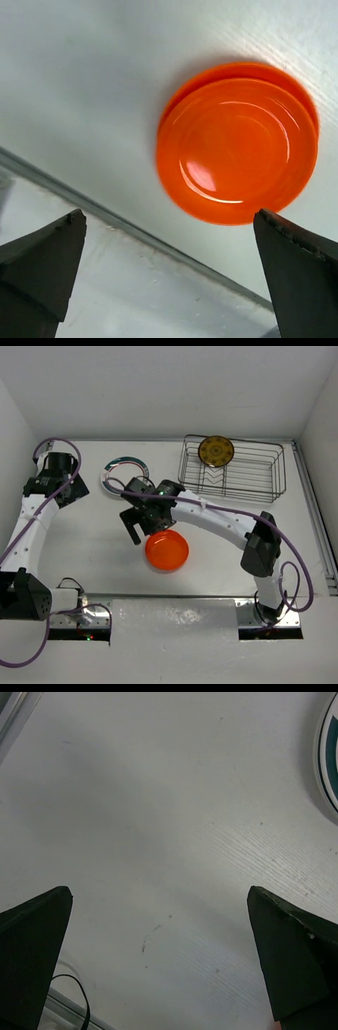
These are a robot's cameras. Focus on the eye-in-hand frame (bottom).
### Give me the range from the camera to the spot at [45, 859]. [mm] Tell me briefly.
The camera is 347 millimetres from the spot at [45, 859].

### camera to the spot at [101, 883] distance pls
[mm] Tell me briefly.
Maybe 349 millimetres.

### Find the distance between the spot at [197, 939] and the camera. [mm] Tell me briefly.
Close to 357 millimetres.

### Could you check if the spot at [74, 937] is closer to the camera than 150 millimetres? Return a boolean.
False

### What's the depth to the spot at [215, 958] in mm? Tell me briefly.
I'd estimate 360 millimetres.

